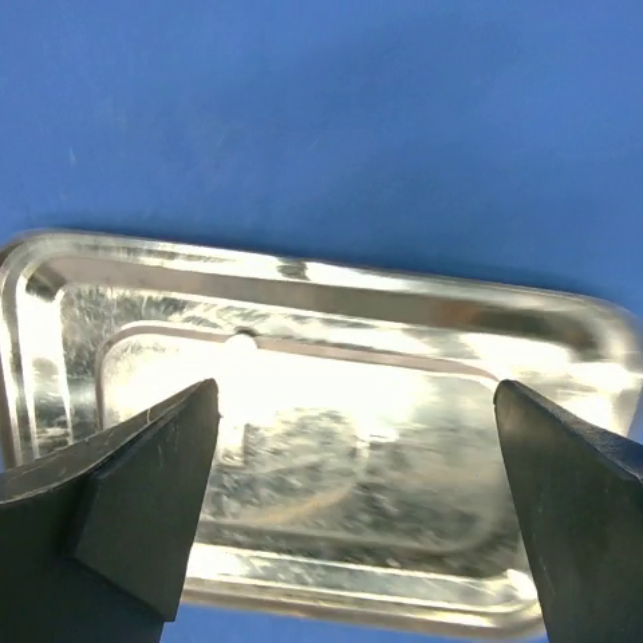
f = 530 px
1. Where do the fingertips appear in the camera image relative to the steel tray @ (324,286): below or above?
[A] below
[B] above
A
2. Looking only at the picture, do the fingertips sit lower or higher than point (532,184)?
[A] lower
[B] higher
A
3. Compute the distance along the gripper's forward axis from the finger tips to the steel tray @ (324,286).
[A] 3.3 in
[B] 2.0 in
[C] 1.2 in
B
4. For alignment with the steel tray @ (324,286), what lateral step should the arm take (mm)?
12 mm to the left
